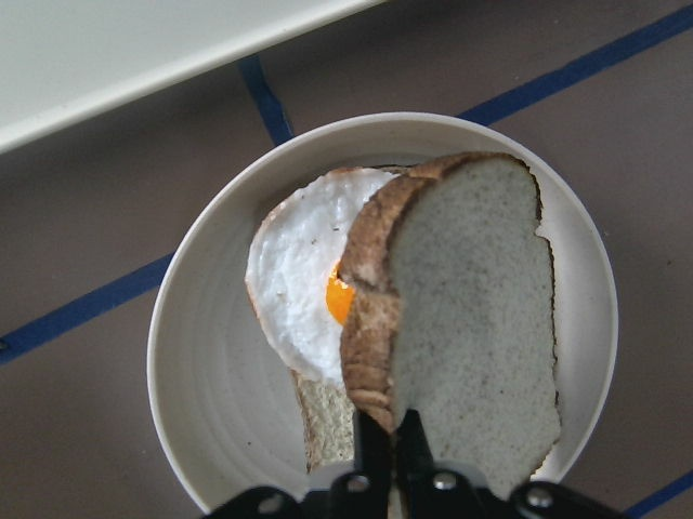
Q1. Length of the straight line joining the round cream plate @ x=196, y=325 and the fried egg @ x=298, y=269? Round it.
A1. It comes to 5 cm.

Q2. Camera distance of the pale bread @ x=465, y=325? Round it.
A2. Estimated at 16 cm.

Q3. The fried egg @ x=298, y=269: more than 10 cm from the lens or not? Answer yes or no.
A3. yes

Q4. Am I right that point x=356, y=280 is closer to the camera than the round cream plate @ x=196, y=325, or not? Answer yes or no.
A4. yes

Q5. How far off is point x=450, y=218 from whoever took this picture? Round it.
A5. About 15 cm.

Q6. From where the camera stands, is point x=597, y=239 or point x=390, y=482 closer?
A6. Point x=390, y=482 is closer.

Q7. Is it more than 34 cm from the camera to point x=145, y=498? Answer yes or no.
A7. no

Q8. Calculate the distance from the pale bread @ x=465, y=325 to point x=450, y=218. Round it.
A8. That's roughly 4 cm.

